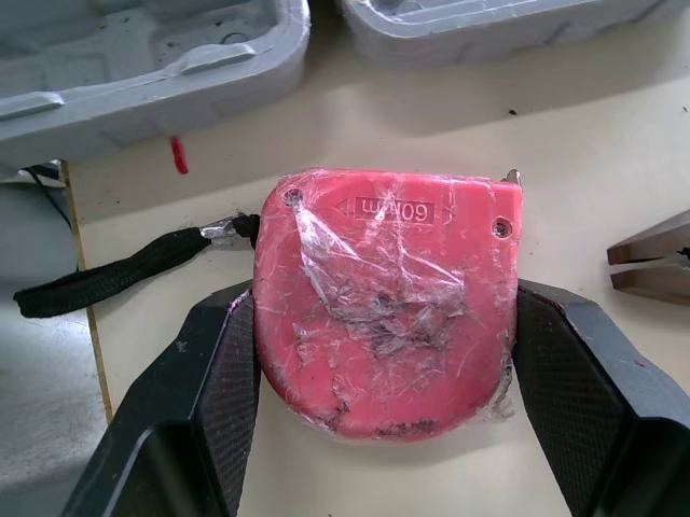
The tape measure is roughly 5.6 centimetres across.
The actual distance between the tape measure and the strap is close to 6.8 centimetres.
